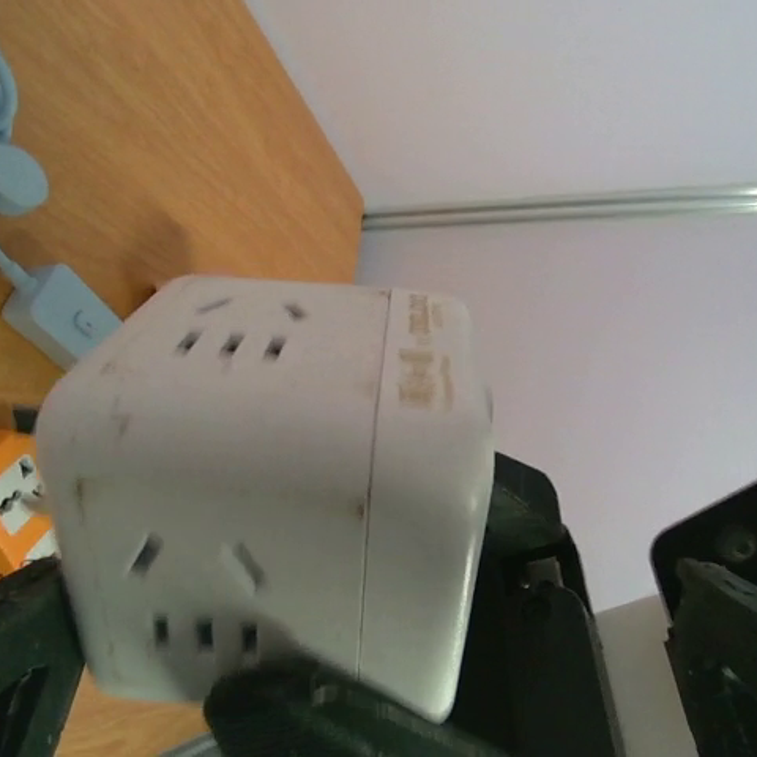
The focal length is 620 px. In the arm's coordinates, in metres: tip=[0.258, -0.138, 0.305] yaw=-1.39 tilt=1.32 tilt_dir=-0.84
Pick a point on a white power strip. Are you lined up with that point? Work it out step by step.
White power strip: at (267, 458)
Spot straight below the gripper: left of the picture
Gap right in the picture ≈ -0.029 m, after correcting for the viewing angle (in raw pixels, the point is right of the landing spot)
Gap up in the picture ≈ 0.021 m
Picture right, in the arm's axes = (cos(yaw), sin(yaw)) = (cos(-1.39), sin(-1.39)) = (0.180, -0.984)
Picture up, in the arm's axes = (-sin(yaw), cos(yaw)) = (0.984, 0.180)
Move = gap right × picture right + gap up × picture up = -0.029 × (0.180, -0.984) + 0.021 × (0.984, 0.180) = (0.015, 0.032) m
Goal = tip + move = (0.258, -0.138) + (0.015, 0.032) = (0.273, -0.106) m
Length of the move = √(0.015² + 0.032²) = 0.035 m
Lined up (within 0.02 m)? 0.035 ≥ 0.02, so no
